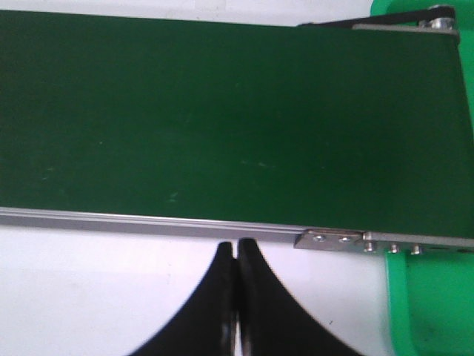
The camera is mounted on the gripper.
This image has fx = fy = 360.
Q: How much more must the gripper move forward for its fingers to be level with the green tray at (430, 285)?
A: Estimated 131mm.
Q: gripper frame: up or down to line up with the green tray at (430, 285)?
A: It's down in the gripper's frame.
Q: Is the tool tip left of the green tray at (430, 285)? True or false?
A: True
